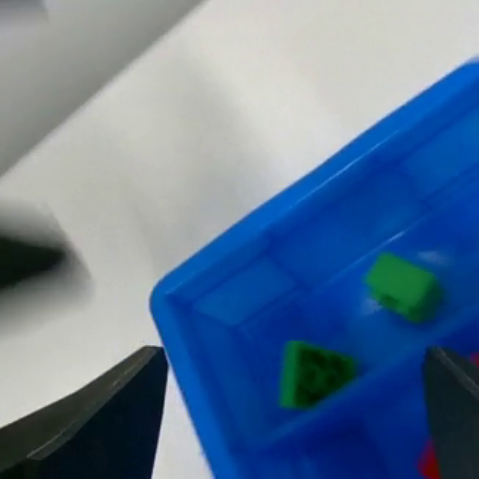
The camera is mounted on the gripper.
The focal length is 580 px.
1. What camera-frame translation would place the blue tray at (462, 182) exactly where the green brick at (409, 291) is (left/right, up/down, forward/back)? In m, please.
0.036 meters to the left, 0.061 meters down and 0.033 meters back
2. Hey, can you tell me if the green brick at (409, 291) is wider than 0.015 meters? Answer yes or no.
Yes
